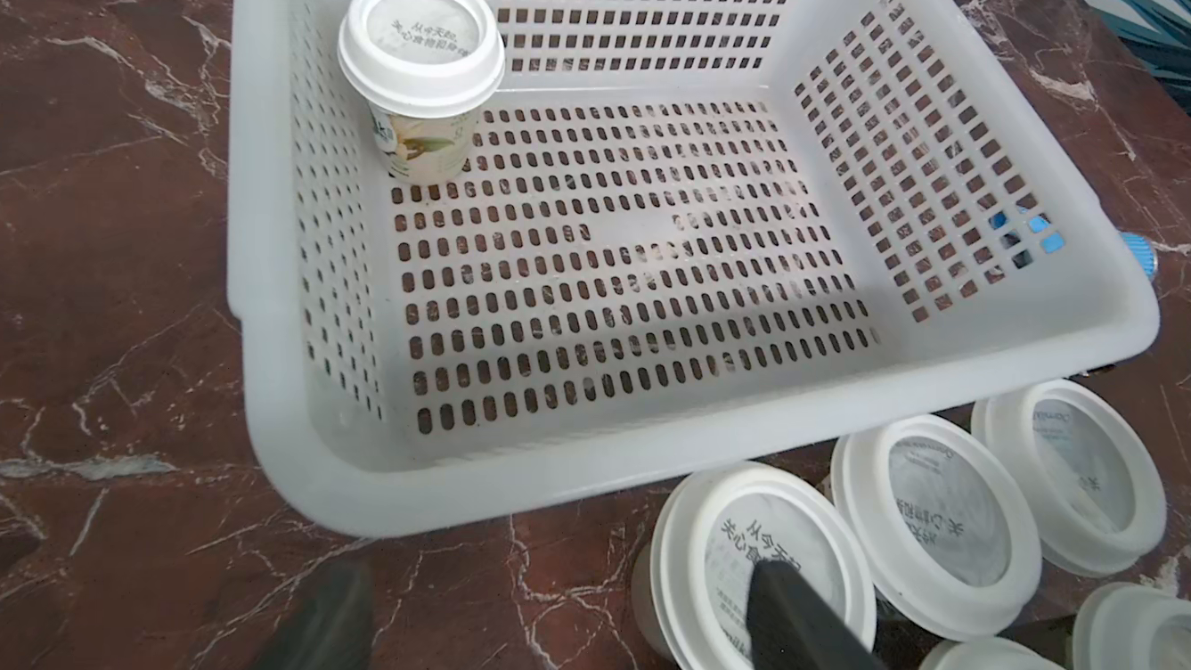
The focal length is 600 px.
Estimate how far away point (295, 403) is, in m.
0.158
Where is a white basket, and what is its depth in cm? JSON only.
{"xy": [770, 236], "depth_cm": 35.7}
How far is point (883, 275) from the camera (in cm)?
34.6
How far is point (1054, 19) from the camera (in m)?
0.575
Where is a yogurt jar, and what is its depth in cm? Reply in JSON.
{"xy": [420, 36], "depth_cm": 26.8}
